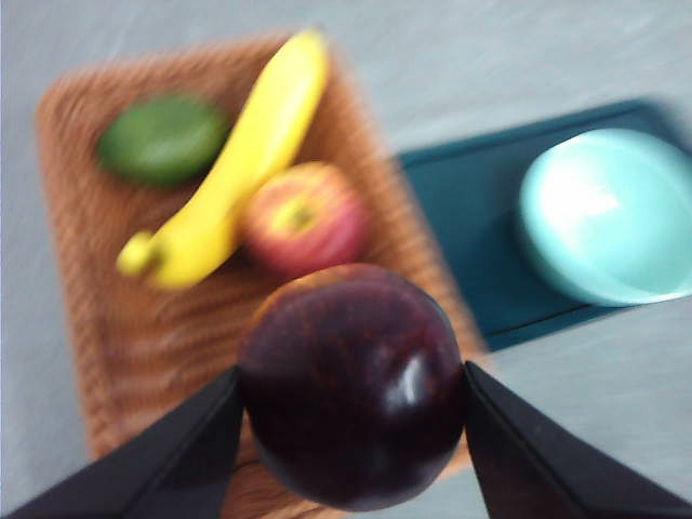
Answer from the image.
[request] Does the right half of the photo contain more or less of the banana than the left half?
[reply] Less.
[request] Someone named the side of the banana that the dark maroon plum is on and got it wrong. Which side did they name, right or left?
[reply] Left.
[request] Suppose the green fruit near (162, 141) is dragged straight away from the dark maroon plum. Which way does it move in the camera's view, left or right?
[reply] Left.
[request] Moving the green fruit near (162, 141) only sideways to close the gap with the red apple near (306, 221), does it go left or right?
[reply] Right.
